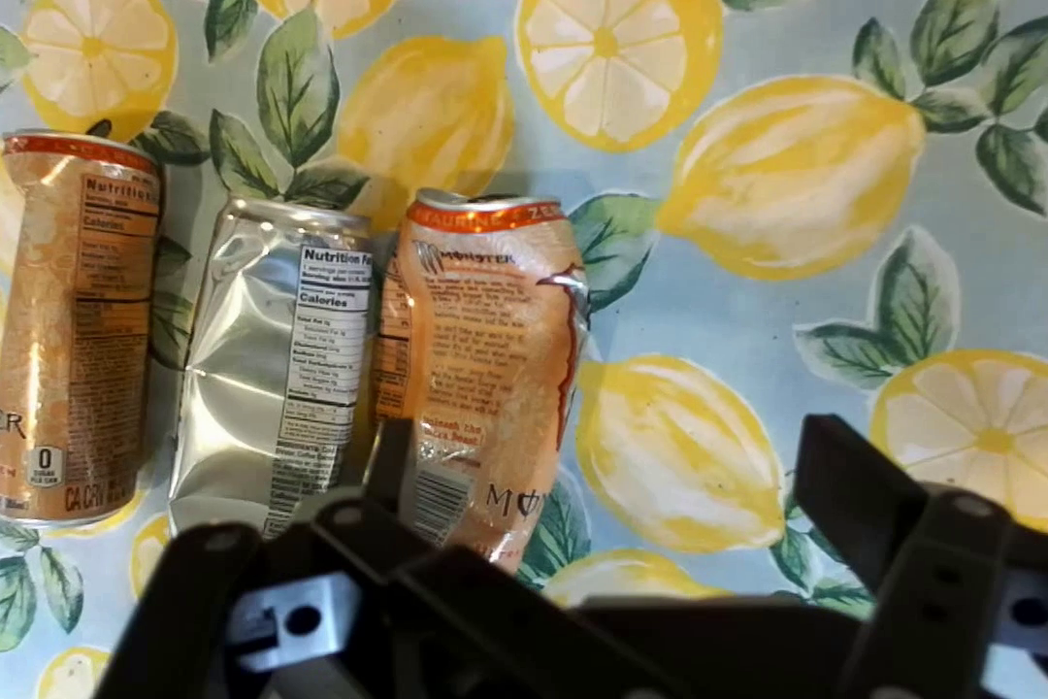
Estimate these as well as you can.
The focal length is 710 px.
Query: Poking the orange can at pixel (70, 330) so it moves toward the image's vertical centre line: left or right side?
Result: left
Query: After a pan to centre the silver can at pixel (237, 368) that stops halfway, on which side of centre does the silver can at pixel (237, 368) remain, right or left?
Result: left
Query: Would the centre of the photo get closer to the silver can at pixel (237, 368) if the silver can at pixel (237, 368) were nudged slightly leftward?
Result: no
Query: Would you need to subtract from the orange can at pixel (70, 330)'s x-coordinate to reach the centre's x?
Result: no
